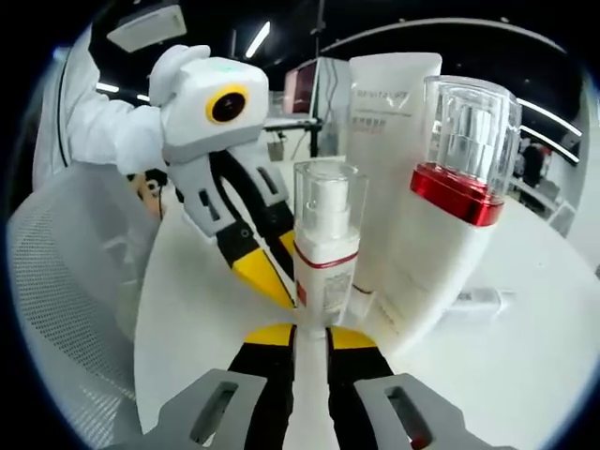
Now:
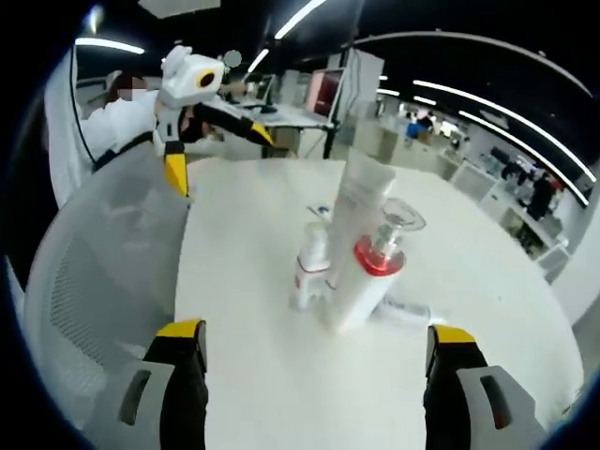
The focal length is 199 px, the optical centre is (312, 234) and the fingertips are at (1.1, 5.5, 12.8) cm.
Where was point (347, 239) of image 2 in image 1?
[380, 187]
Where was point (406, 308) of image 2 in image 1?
[472, 297]
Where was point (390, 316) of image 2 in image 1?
[454, 314]
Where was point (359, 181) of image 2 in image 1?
[381, 88]
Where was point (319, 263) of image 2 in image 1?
[338, 242]
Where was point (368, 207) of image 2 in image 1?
[409, 116]
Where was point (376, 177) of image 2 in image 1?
[410, 65]
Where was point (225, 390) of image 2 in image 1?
out of view
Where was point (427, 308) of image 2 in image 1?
[494, 291]
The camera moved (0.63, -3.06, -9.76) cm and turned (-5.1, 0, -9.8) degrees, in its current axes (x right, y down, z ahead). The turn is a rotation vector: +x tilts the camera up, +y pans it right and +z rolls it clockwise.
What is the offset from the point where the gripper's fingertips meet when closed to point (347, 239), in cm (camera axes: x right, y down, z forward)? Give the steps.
In image 1: (380, 187)
Lens distortion: small
With the camera's turn undone = (380, 187) rotated by (5.1, 0, 9.8) degrees = (390, 181)
Parallax in y = 181 - 239 = -58 px
Pixels from centre = 181 - 234 = -53 px
Depth = (focal length · move down - pixels from centre · move ahead) / parallax = (199 · (-3.06) - (-53) · (-9.76)) / (-58) = (-608.94 - 517.28) / (-58) = -1126.22 / (-58) = 19.4 cm
Right of the camera = (x - centre x) · depth / focal length = (347 - 312) · 19.4 / 199 = 3.4 cm
Down from the camera = (y - centre y) · depth / focal length = (239 - 234) · 19.4 / 199 = 0.5 cm
Offset = (right, down, depth) - fingertips = (3.4, 0.5, 19.4) - (1.1, 5.5, 12.8) = (2.3, -5.0, 6.6) cm
If I closed now, would that point be between the fingertips? no
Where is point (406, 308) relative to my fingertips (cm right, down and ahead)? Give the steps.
In image 1: (472, 297)
Lens distortion: too large to triangulate
Depth by eye ≈ 23.0 cm
Right of the camera ≈ 12.4 cm
Down from the camera ≈ 9.9 cm
Offset = (right, down, depth) - fingertips = (12.4, 9.9, 23.0) - (1.1, 5.5, 12.8) = (11.3, 4.4, 10.2) cm
If I closed now, would that point be between the fingertips? no
